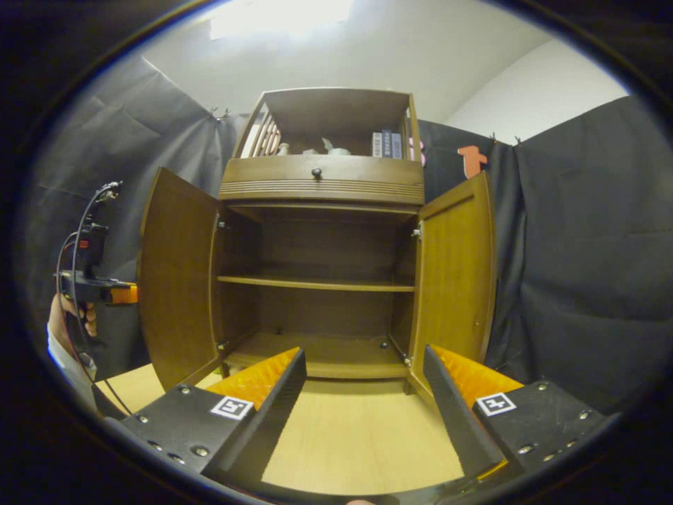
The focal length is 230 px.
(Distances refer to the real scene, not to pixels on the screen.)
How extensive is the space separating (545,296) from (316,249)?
1.118 m

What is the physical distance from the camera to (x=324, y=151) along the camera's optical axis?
0.958 metres

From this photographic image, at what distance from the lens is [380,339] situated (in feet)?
2.835

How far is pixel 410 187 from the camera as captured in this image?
1.834ft

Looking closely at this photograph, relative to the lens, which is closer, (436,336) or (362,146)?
(436,336)

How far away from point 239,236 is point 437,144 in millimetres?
1147

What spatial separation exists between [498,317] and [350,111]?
1.345m

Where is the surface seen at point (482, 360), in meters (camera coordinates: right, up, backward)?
(0.210, -0.181, -0.243)

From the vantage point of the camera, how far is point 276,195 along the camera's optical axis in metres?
0.537

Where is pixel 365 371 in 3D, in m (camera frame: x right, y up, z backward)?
(0.078, -0.404, -0.584)

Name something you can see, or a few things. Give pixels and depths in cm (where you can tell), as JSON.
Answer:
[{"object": "shoe cabinet", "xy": [323, 232], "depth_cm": 89.4}, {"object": "floor", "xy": [355, 434]}, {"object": "booth wall", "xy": [585, 266]}]

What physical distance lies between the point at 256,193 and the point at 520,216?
131.1cm

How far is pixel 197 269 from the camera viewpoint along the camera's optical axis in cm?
45.6

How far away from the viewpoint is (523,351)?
756mm

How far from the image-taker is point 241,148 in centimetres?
59.0

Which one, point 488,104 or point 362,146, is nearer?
point 362,146

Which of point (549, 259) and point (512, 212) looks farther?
point (512, 212)

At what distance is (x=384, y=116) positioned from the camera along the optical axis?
80.3cm
